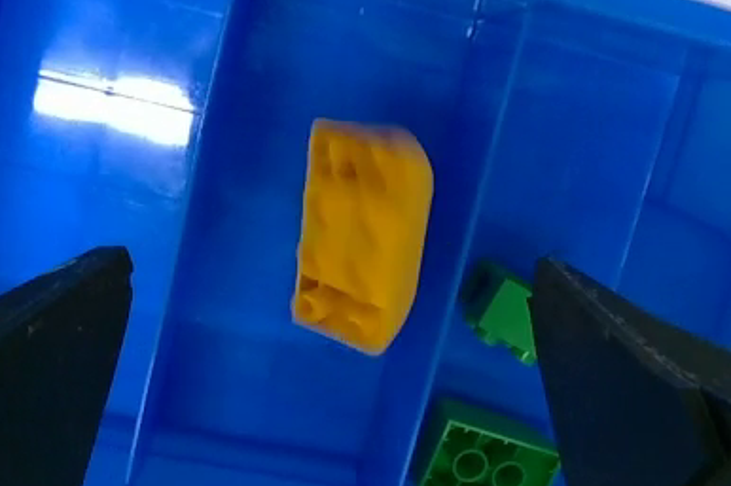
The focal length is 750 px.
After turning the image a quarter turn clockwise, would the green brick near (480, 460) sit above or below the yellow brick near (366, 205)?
Below.
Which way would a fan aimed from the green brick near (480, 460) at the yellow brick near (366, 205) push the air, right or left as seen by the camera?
Left.
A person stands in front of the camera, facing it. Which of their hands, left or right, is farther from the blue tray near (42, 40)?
Left.
